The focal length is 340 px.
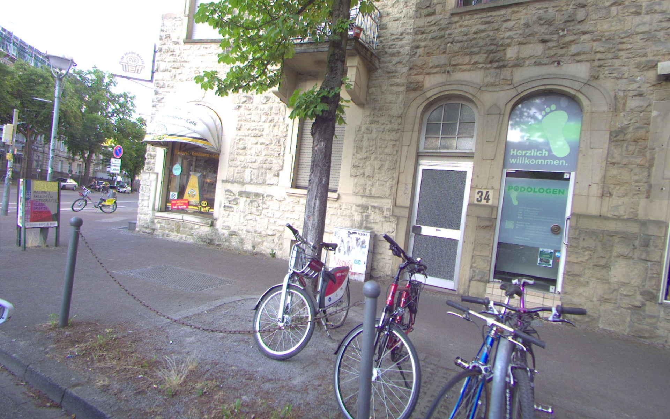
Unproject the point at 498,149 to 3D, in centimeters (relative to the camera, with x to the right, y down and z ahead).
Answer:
(290, -120, 616)

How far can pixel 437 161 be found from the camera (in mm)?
6863

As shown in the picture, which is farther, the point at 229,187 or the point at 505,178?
the point at 229,187

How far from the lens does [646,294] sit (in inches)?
198

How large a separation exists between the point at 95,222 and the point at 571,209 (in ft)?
44.6

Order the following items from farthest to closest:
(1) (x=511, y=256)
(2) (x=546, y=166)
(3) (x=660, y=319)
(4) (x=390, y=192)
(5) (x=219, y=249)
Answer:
1. (5) (x=219, y=249)
2. (1) (x=511, y=256)
3. (4) (x=390, y=192)
4. (2) (x=546, y=166)
5. (3) (x=660, y=319)

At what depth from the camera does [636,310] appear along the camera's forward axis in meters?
5.12

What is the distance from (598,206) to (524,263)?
2.56 metres

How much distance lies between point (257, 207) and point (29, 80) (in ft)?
143

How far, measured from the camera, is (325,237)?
4.12 metres

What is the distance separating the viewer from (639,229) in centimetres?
513

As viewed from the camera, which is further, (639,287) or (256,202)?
(256,202)

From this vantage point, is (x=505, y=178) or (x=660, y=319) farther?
(x=505, y=178)

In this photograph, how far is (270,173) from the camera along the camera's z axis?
8284 mm

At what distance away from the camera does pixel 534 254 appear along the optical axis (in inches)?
302

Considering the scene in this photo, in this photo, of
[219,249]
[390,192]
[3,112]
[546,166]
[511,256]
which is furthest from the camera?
[3,112]

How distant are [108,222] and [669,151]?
14735 mm

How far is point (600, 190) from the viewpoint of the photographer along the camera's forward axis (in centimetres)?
543

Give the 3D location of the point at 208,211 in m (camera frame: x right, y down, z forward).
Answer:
(-3.40, -0.19, 9.14)

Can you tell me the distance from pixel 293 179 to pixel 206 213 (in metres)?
2.80

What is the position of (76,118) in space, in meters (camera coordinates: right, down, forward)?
(-31.89, -11.80, 42.27)

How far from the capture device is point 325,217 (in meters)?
4.04

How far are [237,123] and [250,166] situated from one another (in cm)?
115
